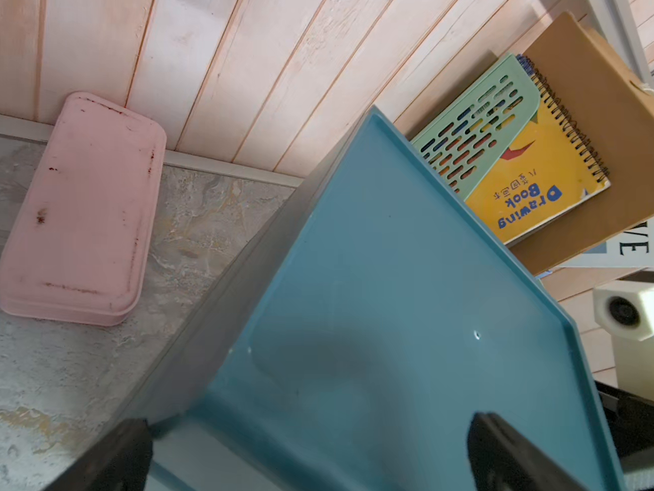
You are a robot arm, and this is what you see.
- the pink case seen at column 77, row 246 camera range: 10.0 inches
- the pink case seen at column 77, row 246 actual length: 7.7 inches
